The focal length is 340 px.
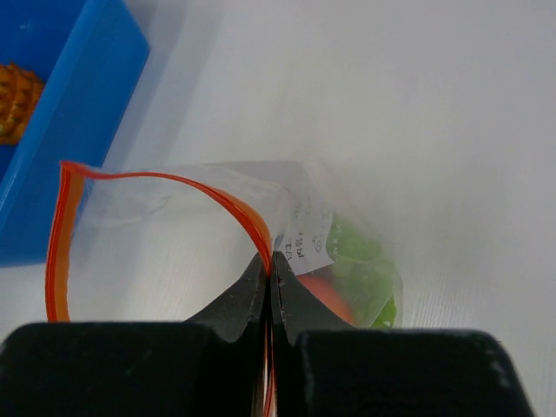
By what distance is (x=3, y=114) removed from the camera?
40.9 cm

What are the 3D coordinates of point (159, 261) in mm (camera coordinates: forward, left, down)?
(406, 142, 59)

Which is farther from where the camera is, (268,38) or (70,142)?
(268,38)

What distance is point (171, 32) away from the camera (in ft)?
1.580

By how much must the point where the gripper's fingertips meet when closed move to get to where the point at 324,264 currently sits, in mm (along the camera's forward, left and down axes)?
(184, -49, 32)

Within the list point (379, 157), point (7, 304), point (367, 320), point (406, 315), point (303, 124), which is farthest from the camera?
point (7, 304)

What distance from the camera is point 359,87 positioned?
1.323 feet

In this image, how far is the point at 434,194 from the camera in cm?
35.8

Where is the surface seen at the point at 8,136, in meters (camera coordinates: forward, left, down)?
(0.424, 0.340, -0.094)

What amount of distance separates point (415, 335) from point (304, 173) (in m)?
0.362

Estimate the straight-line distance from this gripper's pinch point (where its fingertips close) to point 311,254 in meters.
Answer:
0.185

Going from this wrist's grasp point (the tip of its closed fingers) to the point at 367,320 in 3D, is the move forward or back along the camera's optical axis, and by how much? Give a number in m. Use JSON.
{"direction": "forward", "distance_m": 0.168}

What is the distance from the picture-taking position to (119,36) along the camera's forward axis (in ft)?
1.329

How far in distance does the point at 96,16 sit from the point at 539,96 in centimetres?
47.6

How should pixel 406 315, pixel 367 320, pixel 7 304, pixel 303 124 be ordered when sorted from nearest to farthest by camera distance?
pixel 367 320, pixel 406 315, pixel 303 124, pixel 7 304

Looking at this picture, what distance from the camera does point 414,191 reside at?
0.363 metres

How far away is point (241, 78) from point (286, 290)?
0.396 meters

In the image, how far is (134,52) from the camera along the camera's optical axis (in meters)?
0.443

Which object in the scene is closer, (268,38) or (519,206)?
(519,206)

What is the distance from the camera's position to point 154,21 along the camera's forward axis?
49.3 cm

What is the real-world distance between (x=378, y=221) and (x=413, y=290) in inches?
3.10

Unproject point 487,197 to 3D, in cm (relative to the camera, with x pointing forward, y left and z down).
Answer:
(34.6, -21.5, -1.4)

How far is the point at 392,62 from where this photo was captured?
15.83 inches

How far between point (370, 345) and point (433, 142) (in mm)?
384

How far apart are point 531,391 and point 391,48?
1.260ft

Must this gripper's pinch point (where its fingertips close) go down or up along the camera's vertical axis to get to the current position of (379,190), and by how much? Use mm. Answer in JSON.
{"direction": "up", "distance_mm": 43}
